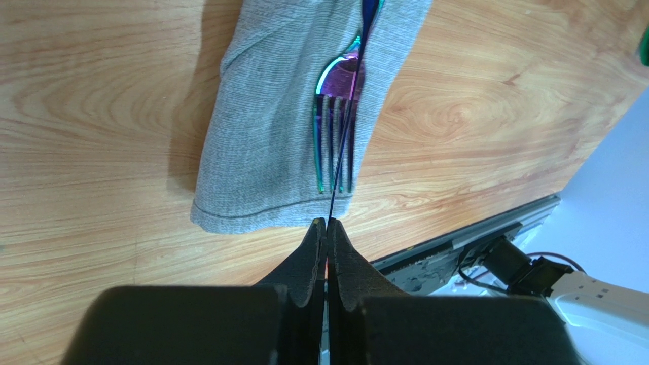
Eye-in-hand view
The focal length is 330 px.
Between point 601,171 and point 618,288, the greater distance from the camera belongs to point 601,171.
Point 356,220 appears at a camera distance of 27.7 cm.
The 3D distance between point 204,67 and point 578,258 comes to 88.2 cm.
